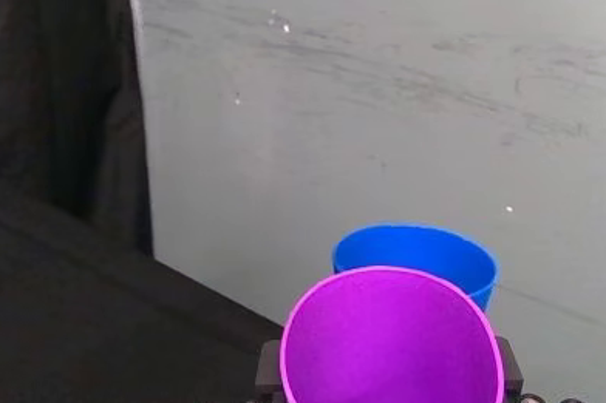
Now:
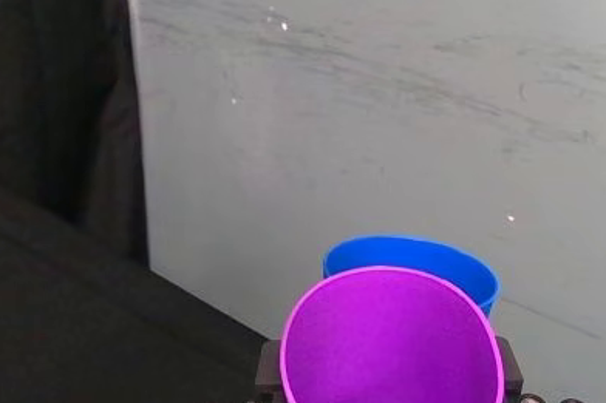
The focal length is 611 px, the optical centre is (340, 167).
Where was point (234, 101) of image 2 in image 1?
[237, 102]
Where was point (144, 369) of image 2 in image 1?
[165, 355]
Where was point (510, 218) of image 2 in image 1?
[509, 209]
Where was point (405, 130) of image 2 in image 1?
[406, 127]
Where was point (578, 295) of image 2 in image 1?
[576, 282]
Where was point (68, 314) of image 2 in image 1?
[89, 305]
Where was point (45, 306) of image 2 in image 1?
[66, 299]
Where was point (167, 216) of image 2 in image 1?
[172, 217]
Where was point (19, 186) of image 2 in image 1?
[28, 188]
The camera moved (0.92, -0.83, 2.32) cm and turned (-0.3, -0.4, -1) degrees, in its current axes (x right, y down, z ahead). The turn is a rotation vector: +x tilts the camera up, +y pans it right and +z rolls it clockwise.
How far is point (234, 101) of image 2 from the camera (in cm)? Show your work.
In image 1: (237, 102)
Lens distortion: small
With the camera's turn undone = (237, 102) rotated by (0.3, 0.4, 1) degrees = (242, 97)
Parallax in x = 242 − 234 = 8 px, too small to triangulate
Estimated depth ≈ 83.6 cm
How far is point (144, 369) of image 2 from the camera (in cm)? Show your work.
In image 1: (165, 355)
Lens distortion: small
With the camera's turn undone = (165, 355) rotated by (0.3, 0.4, 1) degrees = (167, 348)
Parallax in x = 167 − 144 = 23 px
Pixels from centre = 167 − 340 = -173 px
Depth = (focal length × move right − pixels from centre × move ahead) ÷ parallax = (611 × 0.92 − (-173) × 2.32) ÷ 23 = (562.12 − (-401.36)) ÷ 23 = 963.48 ÷ 23 = 41.9 cm
